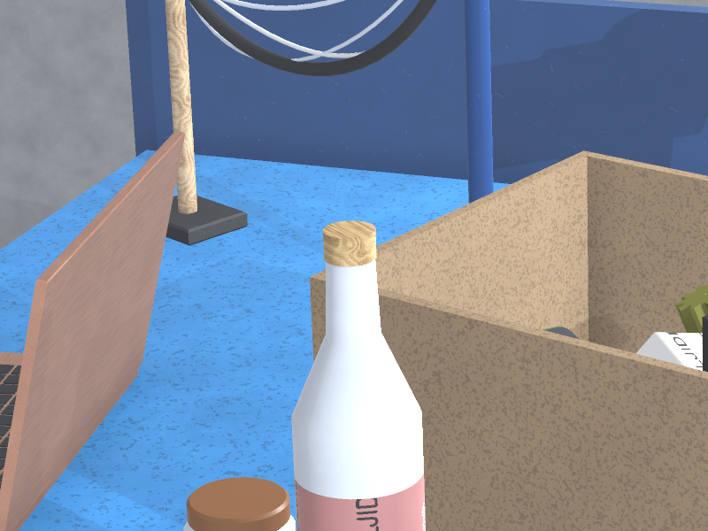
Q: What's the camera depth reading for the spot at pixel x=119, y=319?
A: 2.05 meters
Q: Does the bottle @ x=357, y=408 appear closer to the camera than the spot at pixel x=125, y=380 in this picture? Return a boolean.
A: true
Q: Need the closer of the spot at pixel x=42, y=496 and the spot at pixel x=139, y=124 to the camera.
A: the spot at pixel x=42, y=496
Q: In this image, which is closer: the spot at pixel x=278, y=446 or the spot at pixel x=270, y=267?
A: the spot at pixel x=278, y=446
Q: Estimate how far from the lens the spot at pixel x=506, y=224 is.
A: 1.88 meters
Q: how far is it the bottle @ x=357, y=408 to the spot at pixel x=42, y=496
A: 0.45 meters
